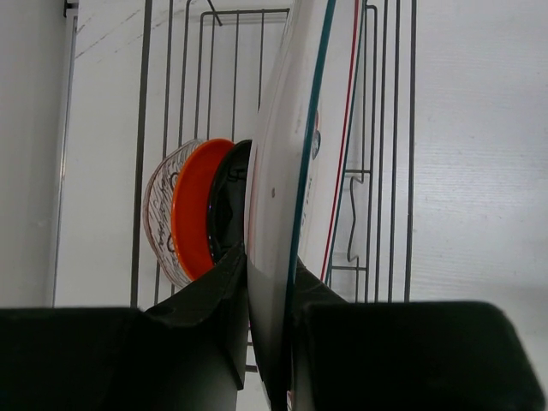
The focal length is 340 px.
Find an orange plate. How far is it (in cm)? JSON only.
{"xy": [191, 194], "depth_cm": 28.9}
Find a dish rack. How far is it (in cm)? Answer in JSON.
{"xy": [208, 60], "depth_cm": 42.4}
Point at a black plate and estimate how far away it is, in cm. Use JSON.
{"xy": [227, 193], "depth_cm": 29.2}
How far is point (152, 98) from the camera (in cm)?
43.3
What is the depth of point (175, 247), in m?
0.279
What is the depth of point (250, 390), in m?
0.408
